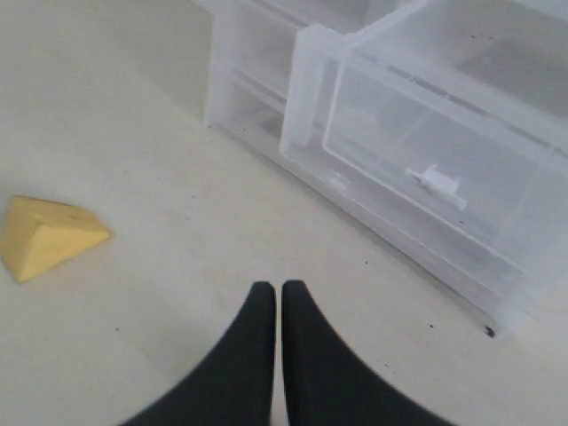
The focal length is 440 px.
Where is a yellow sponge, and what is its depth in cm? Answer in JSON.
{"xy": [46, 232], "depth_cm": 28.6}
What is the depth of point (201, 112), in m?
0.51
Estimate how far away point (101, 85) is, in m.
0.50
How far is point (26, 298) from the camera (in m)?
0.29
